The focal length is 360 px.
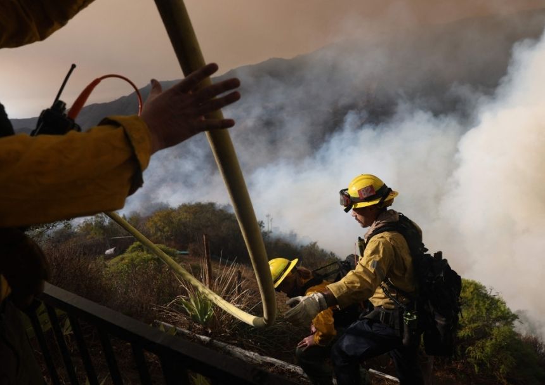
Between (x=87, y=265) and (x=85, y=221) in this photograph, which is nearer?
(x=87, y=265)

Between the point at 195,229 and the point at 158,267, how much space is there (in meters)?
5.12

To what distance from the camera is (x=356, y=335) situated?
10.4ft

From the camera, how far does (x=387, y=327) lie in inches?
121

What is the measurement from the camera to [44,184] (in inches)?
23.5

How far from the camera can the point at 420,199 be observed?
11770 mm

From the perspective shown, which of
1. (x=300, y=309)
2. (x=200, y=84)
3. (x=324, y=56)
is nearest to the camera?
(x=200, y=84)

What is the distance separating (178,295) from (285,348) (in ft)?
6.22

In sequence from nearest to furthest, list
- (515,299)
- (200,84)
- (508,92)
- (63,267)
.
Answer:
(200,84) < (63,267) < (515,299) < (508,92)

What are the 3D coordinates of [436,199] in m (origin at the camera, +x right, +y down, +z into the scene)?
(5.28, 0.22, 11.54)

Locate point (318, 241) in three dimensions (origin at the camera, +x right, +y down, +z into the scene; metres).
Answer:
(1.77, 1.90, 13.88)

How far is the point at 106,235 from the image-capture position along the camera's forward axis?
11.0m

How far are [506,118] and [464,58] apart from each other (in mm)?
3931

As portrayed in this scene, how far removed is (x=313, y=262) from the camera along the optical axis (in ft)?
38.8

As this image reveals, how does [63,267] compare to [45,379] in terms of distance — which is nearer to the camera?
[45,379]

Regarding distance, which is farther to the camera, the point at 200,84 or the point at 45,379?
the point at 45,379

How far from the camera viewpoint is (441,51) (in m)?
13.7

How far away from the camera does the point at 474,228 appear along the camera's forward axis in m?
10.3

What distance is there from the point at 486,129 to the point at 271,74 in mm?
15433

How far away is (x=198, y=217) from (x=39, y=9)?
11907 millimetres

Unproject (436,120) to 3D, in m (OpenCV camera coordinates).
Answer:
(5.77, -2.53, 12.62)

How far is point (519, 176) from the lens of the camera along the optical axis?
369 inches

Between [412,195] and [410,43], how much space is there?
23.3 ft
